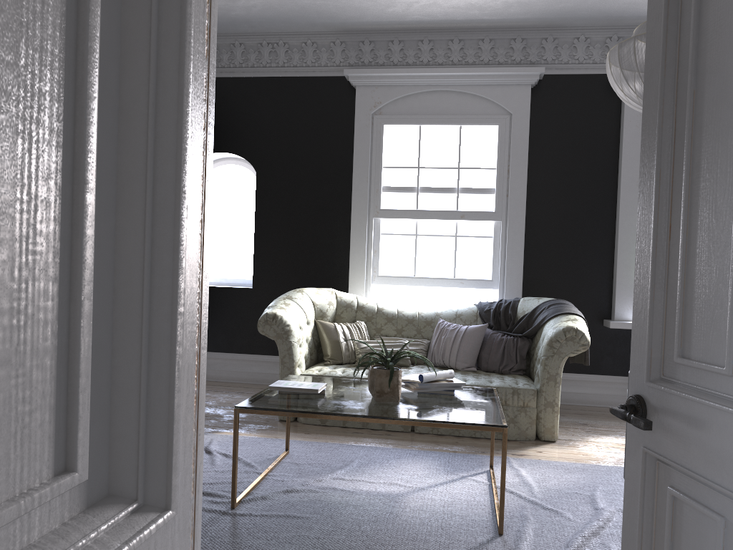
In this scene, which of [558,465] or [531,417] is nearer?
[558,465]

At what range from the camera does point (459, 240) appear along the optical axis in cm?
682

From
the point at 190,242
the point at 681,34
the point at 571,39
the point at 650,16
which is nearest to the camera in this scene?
the point at 190,242

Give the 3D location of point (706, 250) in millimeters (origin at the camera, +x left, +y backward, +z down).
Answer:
(-758, -1414, -83)

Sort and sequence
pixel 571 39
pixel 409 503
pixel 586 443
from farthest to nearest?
pixel 571 39
pixel 586 443
pixel 409 503

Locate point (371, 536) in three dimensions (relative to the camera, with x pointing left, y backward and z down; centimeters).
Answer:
(-3, -315, 123)

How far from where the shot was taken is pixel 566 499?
3.78 meters

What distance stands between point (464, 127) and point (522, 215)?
3.71 ft

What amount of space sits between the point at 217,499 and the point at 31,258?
10.9ft

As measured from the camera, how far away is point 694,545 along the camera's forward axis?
142 centimetres

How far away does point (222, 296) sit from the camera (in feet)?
23.8

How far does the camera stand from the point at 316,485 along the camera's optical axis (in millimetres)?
3868

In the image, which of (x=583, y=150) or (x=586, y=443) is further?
(x=583, y=150)

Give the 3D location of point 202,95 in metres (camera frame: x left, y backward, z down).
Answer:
(0.19, -0.73, -0.22)

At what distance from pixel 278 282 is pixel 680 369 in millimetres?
5932

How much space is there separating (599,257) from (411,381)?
3588mm

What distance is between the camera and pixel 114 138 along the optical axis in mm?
625

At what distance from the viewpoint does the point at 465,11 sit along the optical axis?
6.23 metres

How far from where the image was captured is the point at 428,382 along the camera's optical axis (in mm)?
3961

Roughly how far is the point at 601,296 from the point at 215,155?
4569 mm

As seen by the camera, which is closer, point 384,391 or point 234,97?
point 384,391

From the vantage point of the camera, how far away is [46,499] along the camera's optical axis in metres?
0.53

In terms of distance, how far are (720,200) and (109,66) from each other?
4.17 ft
